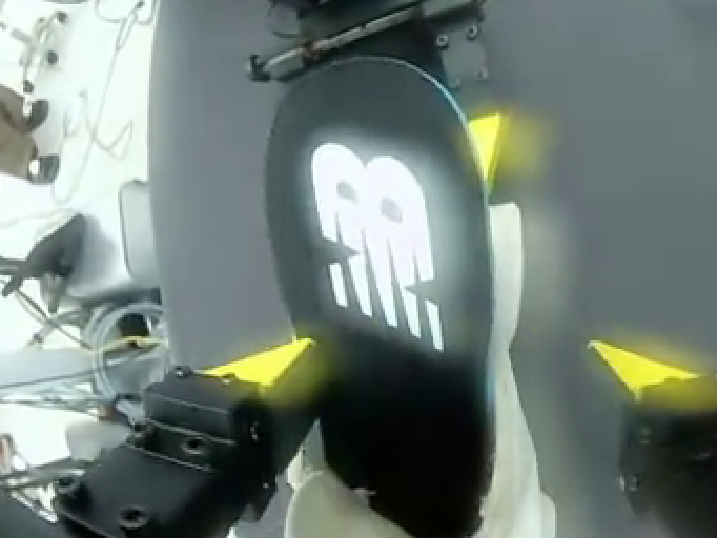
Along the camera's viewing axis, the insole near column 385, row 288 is 123 millimeters out.
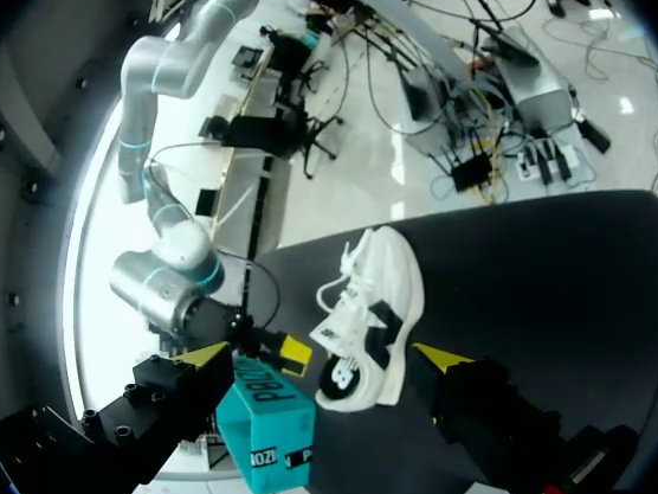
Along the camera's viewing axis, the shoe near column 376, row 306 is 332 millimeters out.
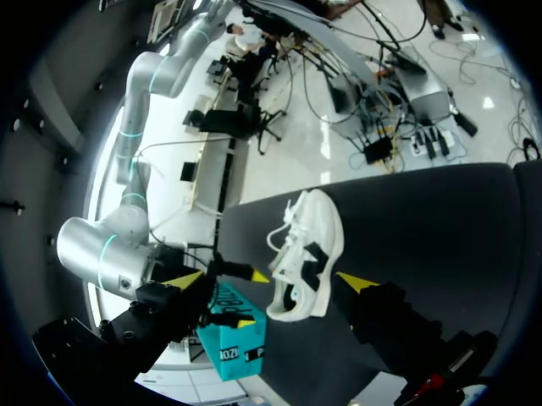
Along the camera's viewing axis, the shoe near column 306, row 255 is 325 millimeters out.
